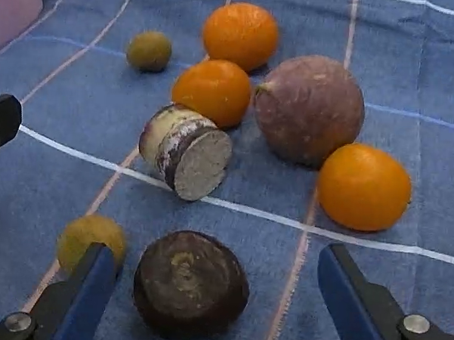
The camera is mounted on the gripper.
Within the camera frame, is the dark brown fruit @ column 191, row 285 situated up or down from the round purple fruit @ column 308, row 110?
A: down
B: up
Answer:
A: down
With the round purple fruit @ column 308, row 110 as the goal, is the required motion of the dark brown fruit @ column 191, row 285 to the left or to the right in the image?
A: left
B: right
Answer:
B: right
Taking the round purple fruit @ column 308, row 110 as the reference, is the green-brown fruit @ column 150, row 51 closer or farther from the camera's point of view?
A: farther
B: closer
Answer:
A: farther
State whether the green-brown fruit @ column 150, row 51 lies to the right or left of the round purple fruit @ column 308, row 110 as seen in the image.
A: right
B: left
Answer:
B: left
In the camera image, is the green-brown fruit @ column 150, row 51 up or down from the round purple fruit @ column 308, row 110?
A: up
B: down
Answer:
A: up
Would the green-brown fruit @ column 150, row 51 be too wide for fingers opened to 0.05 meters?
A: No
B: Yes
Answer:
A: No
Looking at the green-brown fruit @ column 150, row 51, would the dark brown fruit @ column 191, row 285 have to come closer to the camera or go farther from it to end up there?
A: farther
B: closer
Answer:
A: farther
